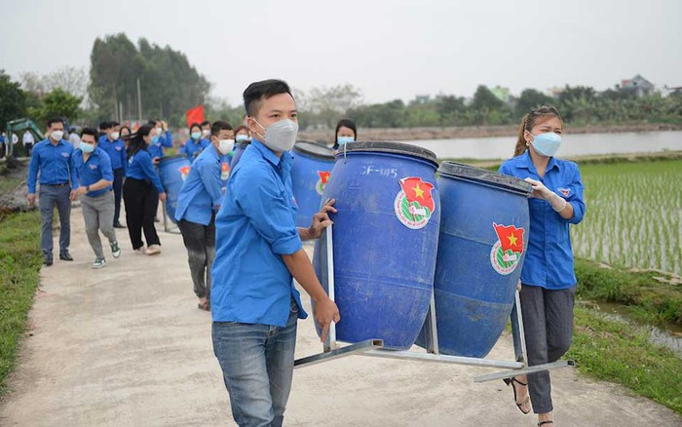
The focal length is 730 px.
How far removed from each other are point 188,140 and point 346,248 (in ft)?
30.4

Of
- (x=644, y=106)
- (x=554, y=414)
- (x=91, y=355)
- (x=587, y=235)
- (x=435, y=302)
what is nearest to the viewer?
(x=435, y=302)

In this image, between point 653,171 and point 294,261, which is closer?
point 294,261

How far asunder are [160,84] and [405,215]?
226ft

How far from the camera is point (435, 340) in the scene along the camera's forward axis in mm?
2955

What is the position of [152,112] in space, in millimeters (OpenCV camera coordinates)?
(-17547, -9385, 68062)

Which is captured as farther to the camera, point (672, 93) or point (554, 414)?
point (672, 93)

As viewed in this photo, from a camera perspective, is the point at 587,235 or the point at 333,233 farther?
the point at 587,235

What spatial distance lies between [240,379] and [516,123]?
1949 inches

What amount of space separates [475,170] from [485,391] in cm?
161

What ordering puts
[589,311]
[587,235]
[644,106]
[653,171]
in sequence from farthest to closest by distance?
[644,106] → [653,171] → [587,235] → [589,311]

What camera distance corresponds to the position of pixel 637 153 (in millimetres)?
20922

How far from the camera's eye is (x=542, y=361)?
339cm

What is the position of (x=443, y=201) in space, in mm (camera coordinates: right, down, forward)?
(432, -51, 3070)

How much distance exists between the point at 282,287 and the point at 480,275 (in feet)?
2.82

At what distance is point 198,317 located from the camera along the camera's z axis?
5.74 metres

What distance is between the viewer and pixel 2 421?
3705 millimetres

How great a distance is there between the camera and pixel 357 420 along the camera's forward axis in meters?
3.69

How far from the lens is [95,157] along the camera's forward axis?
26.0ft

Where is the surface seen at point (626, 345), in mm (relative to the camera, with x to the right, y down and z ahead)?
(1908, 881, 4879)

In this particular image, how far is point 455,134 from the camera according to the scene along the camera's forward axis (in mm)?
52031

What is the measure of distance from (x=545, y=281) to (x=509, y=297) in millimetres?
461

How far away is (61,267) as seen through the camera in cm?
786
